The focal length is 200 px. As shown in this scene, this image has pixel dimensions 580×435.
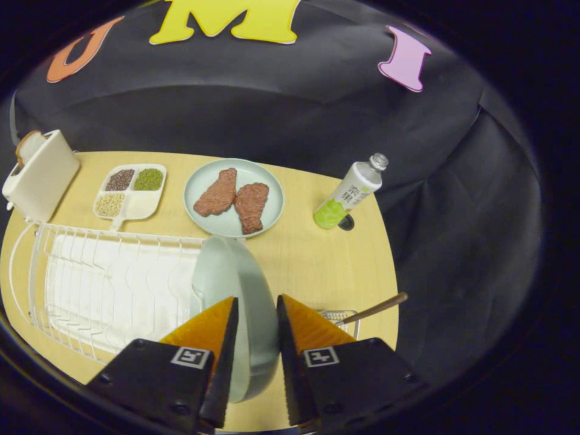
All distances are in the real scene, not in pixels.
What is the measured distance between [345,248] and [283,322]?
365 millimetres

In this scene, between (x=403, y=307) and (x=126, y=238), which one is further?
(x=403, y=307)

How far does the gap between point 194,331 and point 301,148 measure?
0.58m

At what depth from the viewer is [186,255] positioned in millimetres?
304

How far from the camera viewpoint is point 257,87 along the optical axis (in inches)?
14.11

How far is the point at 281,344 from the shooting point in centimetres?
9.6

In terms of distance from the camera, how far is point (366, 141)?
53.8cm

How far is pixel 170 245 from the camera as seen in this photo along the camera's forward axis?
0.981 ft

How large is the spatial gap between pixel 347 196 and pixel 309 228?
13.6 cm

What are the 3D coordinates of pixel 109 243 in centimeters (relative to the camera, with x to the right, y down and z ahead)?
(-33.9, 5.6, 24.5)

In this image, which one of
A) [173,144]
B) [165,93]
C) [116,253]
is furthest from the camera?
[173,144]

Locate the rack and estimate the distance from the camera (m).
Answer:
(102, 284), 0.200 m

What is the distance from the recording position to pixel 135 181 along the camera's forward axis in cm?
34.2

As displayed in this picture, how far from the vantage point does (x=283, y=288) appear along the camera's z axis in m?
0.34

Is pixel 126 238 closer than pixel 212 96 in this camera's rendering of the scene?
Yes

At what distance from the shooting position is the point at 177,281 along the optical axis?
0.27 m

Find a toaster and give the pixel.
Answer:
(40,175)

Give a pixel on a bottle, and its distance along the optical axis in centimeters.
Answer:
(350,192), 33.4 centimeters

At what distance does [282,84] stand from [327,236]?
1.418 feet

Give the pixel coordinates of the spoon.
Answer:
(377, 308)

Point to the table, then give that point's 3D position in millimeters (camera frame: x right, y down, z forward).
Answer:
(313, 260), at (52, 102, 401)

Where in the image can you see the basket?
(341, 315)

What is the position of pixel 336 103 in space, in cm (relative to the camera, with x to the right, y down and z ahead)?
(13.8, -34.1, 41.7)
